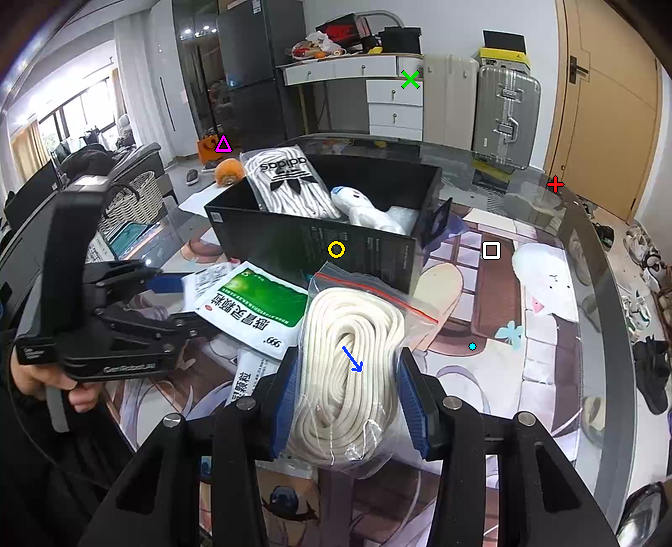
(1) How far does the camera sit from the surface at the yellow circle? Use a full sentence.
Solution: In this image, the depth of the surface at the yellow circle is roughly 162mm.
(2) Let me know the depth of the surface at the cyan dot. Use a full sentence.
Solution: The surface at the cyan dot has a depth from the camera of 167mm.
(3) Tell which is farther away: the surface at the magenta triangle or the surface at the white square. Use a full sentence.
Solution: Of the surface at the magenta triangle and the surface at the white square, the more distant from the viewpoint is the surface at the magenta triangle.
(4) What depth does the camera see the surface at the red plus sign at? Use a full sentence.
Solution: The image puts the surface at the red plus sign at a depth of 371mm.
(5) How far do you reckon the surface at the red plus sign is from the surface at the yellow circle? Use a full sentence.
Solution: The surface at the yellow circle lies at a distance from the surface at the red plus sign of about 521mm.
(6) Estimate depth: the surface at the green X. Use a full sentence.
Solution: Relative to the camera, the surface at the green X sits at a depth of 1045mm.
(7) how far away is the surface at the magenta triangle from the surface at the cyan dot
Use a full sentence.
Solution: As the crow flies, the surface at the cyan dot to the surface at the magenta triangle is 2853mm.
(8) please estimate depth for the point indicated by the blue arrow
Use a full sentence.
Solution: The depth of the point indicated by the blue arrow is 115mm.
